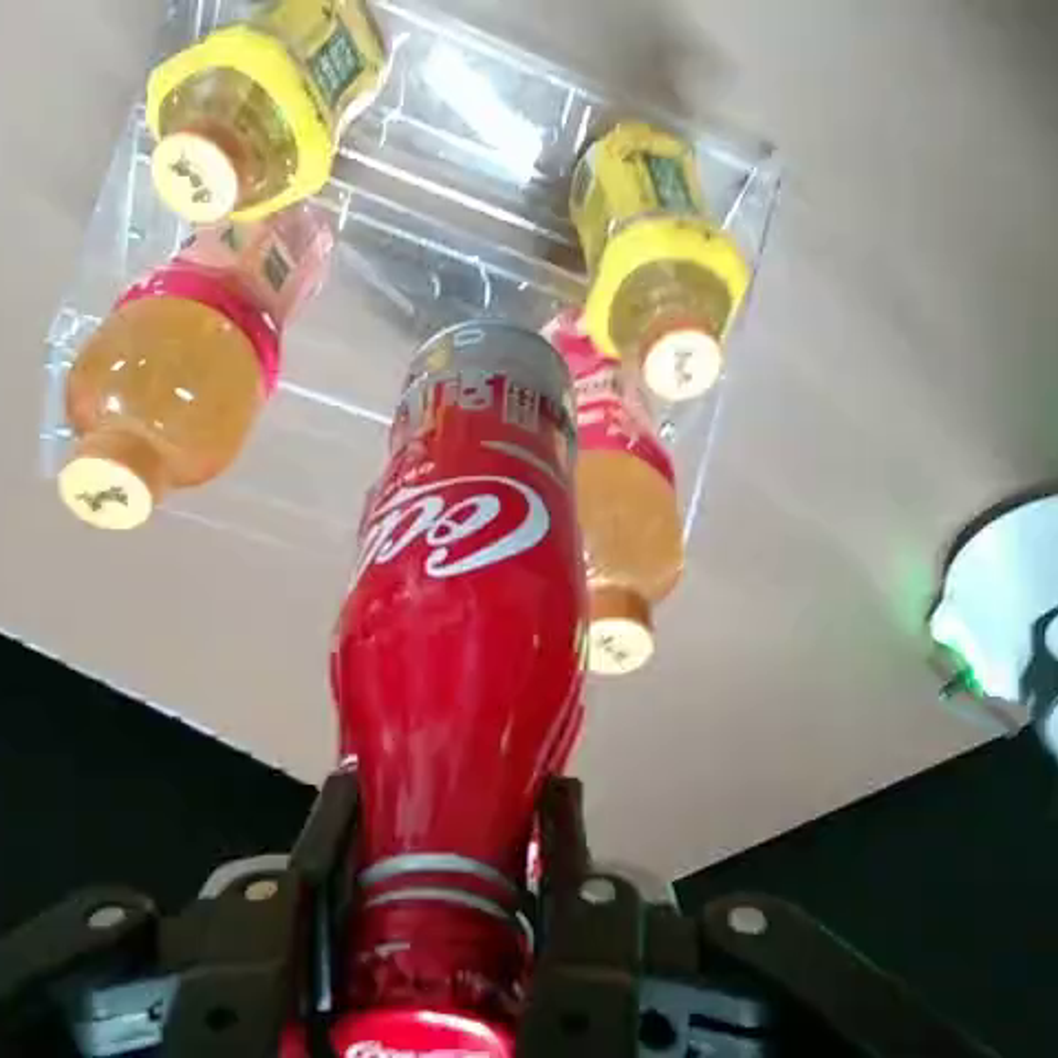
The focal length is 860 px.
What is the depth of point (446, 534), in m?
0.160
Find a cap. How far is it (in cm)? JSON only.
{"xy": [622, 640], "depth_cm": 30.3}
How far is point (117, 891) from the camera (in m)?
0.108
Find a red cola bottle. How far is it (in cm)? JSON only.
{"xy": [461, 629], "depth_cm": 14.3}
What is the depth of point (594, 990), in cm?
8.1
